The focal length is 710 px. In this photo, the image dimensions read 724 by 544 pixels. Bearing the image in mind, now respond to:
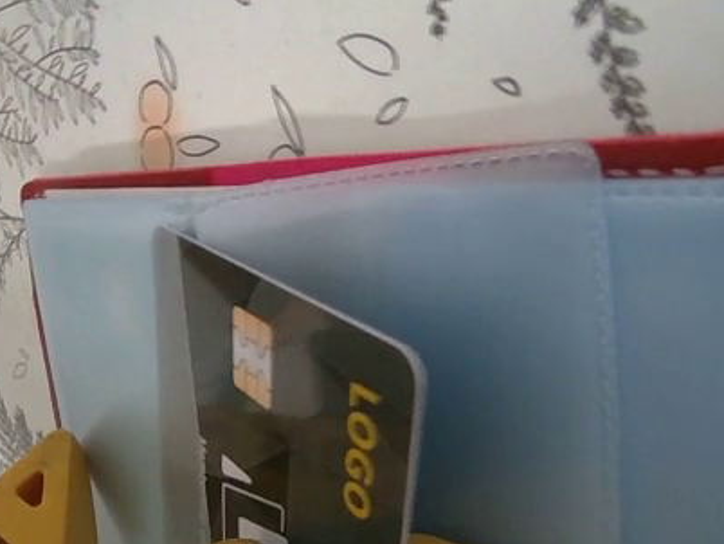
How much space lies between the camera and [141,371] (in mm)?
115

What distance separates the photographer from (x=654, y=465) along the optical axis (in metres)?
0.071

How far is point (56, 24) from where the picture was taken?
0.451ft

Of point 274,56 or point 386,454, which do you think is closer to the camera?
point 386,454

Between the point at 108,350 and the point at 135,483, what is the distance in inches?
0.97

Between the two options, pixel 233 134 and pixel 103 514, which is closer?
pixel 233 134

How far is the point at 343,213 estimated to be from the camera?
90mm

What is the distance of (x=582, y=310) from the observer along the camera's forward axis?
73 mm

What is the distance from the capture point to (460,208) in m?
0.080

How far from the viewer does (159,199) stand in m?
0.108

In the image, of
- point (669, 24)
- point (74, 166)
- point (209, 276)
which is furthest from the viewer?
point (74, 166)

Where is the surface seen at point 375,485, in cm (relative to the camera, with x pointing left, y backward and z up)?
(-0.1, -7.3, -2.2)

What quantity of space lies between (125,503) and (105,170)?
63 mm

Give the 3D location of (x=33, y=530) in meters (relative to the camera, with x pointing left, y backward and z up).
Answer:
(0.053, -0.109, -0.042)

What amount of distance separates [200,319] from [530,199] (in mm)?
47

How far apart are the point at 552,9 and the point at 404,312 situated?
1.44 inches

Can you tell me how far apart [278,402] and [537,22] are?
51 millimetres

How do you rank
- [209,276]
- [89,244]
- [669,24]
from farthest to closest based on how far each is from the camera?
1. [89,244]
2. [209,276]
3. [669,24]

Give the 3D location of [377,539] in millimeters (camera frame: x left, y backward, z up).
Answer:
(-2, -73, -28)

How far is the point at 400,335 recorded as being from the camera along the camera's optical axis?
8.7 centimetres

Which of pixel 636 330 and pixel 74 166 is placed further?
pixel 74 166

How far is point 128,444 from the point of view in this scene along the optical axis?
0.123m

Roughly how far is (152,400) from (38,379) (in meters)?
0.068
